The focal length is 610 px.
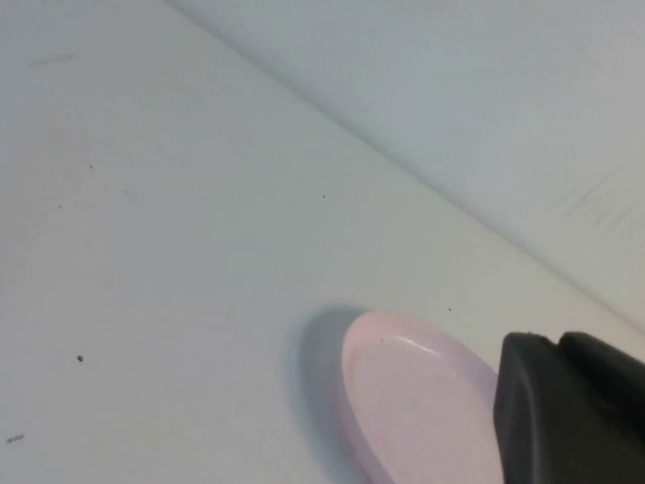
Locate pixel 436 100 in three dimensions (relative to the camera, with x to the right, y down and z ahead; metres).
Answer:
(0.139, -0.177, 0.720)

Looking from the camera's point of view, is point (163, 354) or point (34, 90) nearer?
point (163, 354)

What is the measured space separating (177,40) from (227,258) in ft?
1.17

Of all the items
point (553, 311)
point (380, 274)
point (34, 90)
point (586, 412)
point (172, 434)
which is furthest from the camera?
point (553, 311)

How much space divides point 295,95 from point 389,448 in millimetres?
508

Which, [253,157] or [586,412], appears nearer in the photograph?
[586,412]

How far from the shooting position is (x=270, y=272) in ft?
1.40

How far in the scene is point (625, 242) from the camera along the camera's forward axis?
0.77 m

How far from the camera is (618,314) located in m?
0.81

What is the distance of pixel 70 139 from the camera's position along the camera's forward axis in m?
0.41

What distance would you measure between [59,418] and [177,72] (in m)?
0.42

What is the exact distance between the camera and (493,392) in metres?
0.46

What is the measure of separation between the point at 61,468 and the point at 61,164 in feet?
0.68

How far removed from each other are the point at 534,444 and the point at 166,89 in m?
0.52

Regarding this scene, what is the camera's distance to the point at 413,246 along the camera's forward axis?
0.61 metres

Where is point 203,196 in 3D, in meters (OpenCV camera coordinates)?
(-0.086, -0.040, 0.452)

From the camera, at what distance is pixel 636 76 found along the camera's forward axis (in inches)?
26.07

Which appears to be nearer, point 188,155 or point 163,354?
point 163,354

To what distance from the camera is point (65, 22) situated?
54.0 cm

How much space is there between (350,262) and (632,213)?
1.417 ft

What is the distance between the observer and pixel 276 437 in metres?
0.32

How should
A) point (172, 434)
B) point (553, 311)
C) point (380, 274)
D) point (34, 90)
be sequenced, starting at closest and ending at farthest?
1. point (172, 434)
2. point (34, 90)
3. point (380, 274)
4. point (553, 311)

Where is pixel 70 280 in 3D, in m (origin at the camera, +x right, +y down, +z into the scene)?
(-0.129, 0.016, 0.318)
